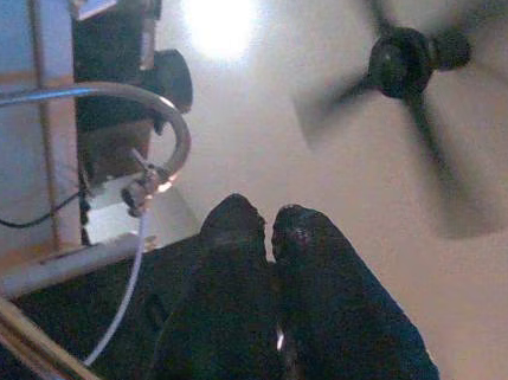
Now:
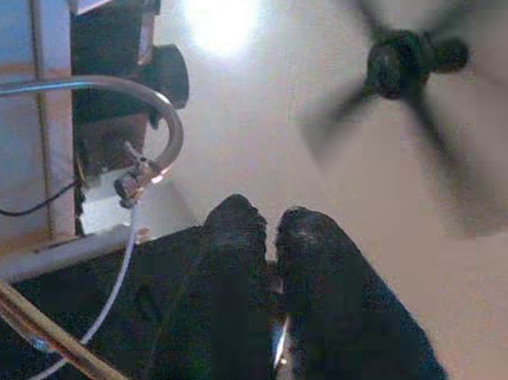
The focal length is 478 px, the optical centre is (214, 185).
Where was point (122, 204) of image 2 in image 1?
[130, 212]
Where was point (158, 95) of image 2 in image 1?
[162, 100]
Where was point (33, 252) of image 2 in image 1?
[39, 264]
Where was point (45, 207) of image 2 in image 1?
[50, 218]
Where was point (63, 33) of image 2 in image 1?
[64, 40]
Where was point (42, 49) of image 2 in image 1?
[43, 56]
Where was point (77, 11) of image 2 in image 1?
[78, 17]
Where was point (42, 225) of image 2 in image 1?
[47, 236]
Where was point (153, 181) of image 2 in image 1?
[161, 188]
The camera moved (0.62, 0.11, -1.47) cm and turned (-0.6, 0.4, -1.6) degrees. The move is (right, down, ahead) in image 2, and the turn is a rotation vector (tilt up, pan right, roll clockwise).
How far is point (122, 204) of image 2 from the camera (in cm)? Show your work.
In image 1: (130, 212)
Lens distortion: small
Without the rotation = (130, 212) rotated by (0.6, -0.4, 1.6) degrees = (126, 205)
Disparity in x = 126 - 122 = 4 px, too small to triangulate
Estimated depth ≈ 50.0 cm
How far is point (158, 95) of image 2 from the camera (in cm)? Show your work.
In image 1: (162, 100)
Lens distortion: small
Without the rotation = (162, 100) rotated by (0.6, -0.4, 1.6) degrees = (161, 93)
Disparity in x = 161 - 158 = 3 px, too small to triangulate
Estimated depth ≈ 58.9 cm
